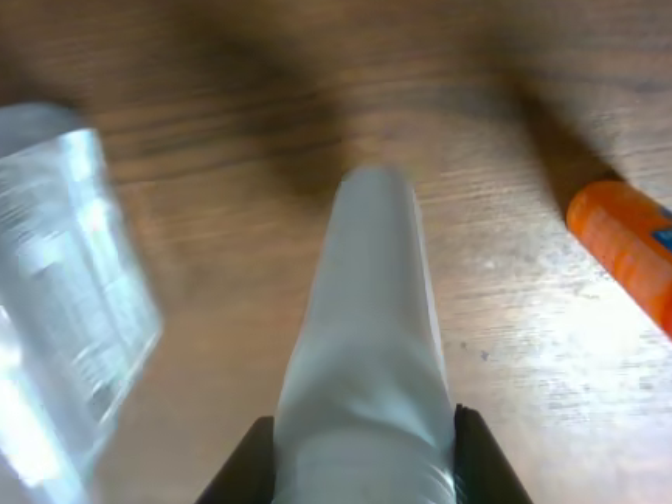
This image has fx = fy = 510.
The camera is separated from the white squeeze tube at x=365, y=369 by 3.4 inches.
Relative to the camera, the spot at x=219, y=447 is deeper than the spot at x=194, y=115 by 2.8 inches.
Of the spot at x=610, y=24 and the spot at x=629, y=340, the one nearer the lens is the spot at x=610, y=24.
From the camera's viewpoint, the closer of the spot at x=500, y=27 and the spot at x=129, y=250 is the spot at x=500, y=27.
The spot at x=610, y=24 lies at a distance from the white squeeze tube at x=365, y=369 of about 6.2 inches.
